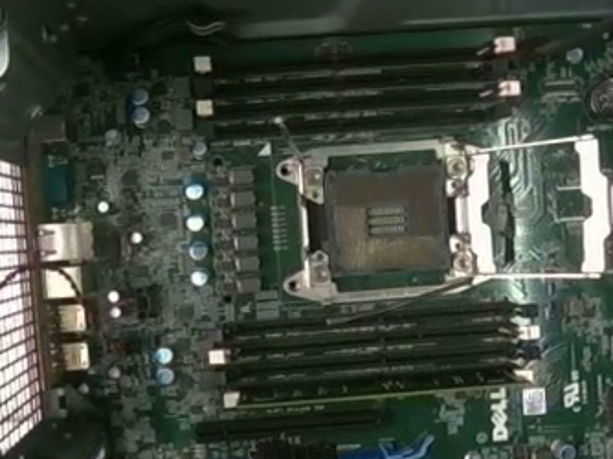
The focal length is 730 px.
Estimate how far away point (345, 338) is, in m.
0.352
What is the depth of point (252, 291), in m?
0.348
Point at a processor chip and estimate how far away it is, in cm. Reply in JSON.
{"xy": [388, 215], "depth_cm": 35.2}
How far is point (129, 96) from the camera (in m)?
0.348
